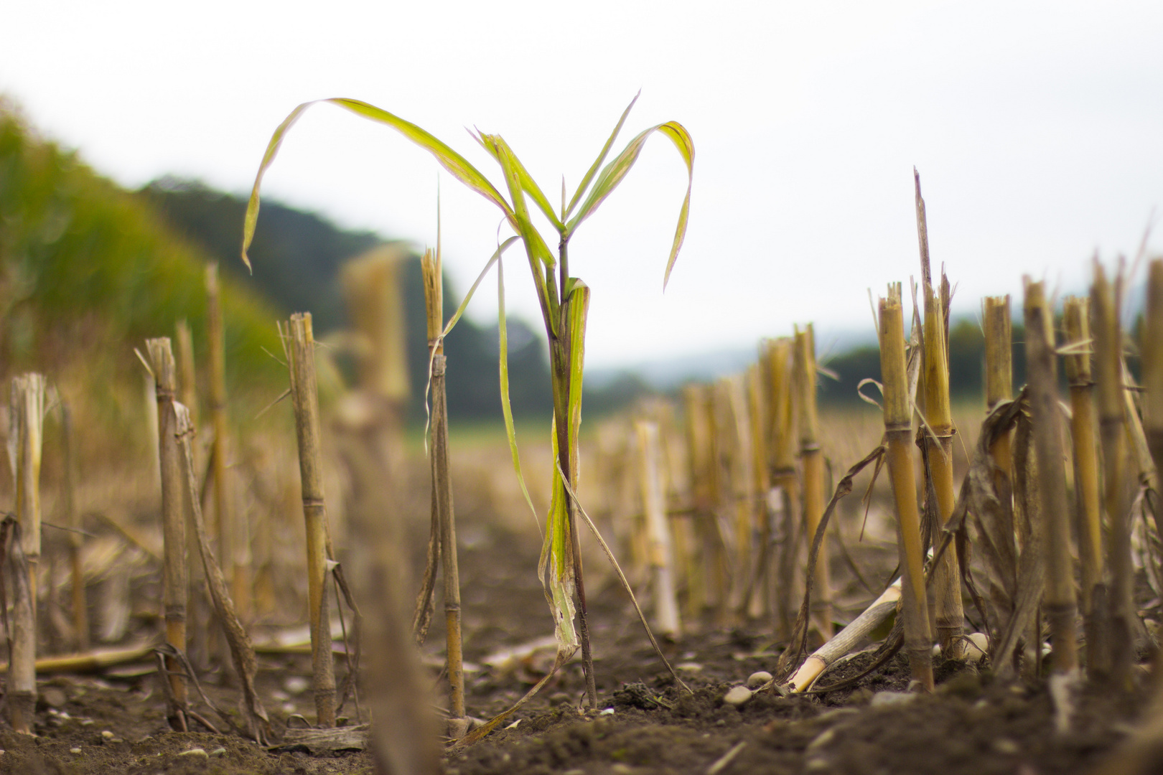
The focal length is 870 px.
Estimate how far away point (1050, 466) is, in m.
0.472
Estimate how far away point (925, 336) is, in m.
0.614
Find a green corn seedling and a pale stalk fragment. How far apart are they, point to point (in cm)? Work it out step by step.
Green corn seedling: at (553, 315), depth ≈ 60.9 cm
Pale stalk fragment: at (444, 497), depth ≈ 63.7 cm
Gap across the image ≈ 15.4 cm
Depth gap = 63.7 - 60.9 = 2.8 cm
Straight-line distance = √(gap across the image² + depth gap²) = √(15.4² + 2.8²) = 15.7 cm
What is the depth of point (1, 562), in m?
0.704
